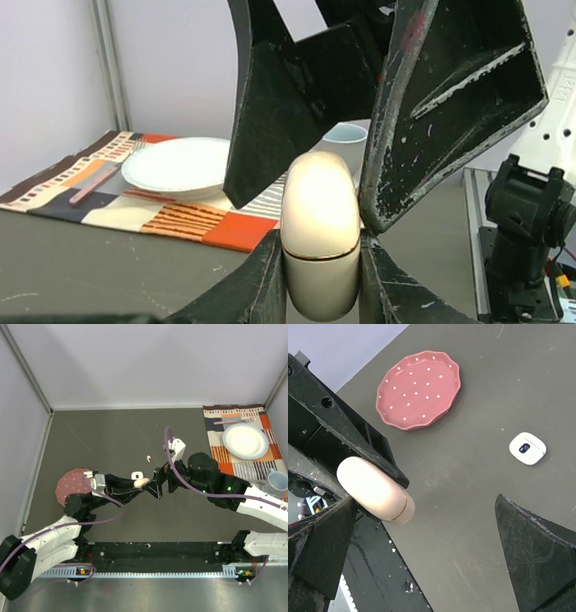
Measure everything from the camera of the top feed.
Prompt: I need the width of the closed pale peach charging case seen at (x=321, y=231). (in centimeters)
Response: 2.3 centimeters

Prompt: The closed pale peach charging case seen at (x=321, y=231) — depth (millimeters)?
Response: It's about 117 millimeters away.

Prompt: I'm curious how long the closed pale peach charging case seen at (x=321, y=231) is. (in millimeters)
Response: It comes to about 51 millimeters.

